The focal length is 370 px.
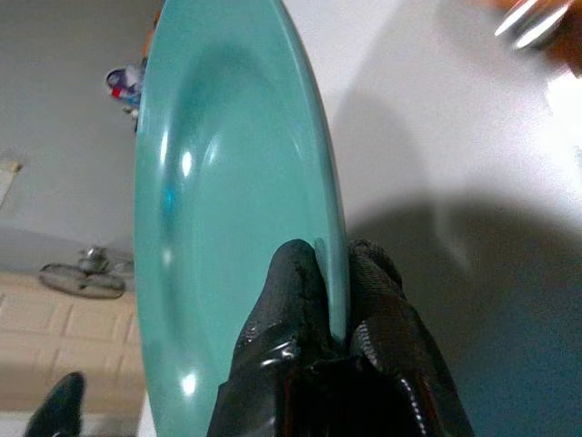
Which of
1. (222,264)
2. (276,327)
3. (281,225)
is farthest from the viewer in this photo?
(222,264)

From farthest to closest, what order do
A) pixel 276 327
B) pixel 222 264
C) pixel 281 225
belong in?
pixel 222 264 > pixel 281 225 > pixel 276 327

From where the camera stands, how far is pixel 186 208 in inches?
8.31

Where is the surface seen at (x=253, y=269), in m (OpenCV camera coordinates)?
(-0.016, 0.024, 0.152)

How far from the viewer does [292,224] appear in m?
0.124

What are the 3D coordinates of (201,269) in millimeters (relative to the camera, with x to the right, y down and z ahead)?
(-50, 32, 203)

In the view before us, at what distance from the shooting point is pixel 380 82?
0.231m

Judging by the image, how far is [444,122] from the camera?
178mm

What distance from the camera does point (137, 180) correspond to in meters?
0.219

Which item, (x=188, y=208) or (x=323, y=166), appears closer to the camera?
(x=323, y=166)

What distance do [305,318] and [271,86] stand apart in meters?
0.080

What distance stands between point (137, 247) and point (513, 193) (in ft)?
0.662

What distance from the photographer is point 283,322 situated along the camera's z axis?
0.210 feet

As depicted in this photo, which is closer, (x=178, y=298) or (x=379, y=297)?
(x=379, y=297)

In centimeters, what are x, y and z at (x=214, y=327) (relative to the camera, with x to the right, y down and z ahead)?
(-4.1, 6.0, 19.3)

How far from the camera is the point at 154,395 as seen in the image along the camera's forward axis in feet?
0.683

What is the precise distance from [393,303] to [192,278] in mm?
163

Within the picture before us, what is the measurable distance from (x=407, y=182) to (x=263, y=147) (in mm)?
90

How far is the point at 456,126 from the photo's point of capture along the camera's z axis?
17.1cm

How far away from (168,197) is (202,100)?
0.219 feet

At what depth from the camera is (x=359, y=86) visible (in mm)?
252

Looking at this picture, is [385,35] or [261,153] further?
[385,35]

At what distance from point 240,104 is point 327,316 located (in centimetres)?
10.5
